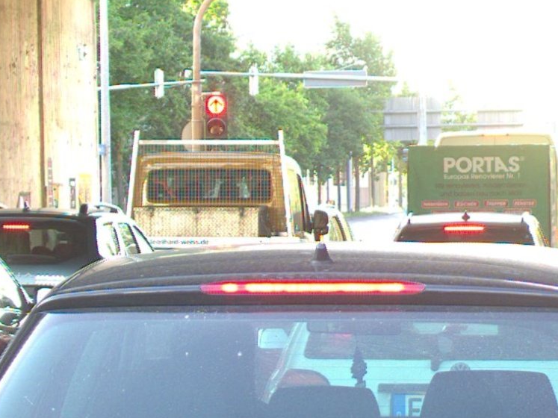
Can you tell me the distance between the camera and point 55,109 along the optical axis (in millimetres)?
34140

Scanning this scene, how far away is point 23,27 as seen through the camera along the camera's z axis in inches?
1276

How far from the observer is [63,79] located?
1370 inches

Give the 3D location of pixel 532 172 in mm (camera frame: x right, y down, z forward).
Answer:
(2838, -404, 28550)

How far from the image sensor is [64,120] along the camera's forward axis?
34.8 m

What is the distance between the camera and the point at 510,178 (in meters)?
28.6

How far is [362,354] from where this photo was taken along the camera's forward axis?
4.51 meters

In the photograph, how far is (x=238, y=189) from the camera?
29.6 meters

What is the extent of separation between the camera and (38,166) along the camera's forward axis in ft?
109

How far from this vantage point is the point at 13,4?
31903mm

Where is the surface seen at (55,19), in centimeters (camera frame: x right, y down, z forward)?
(-297, -250, 3428)
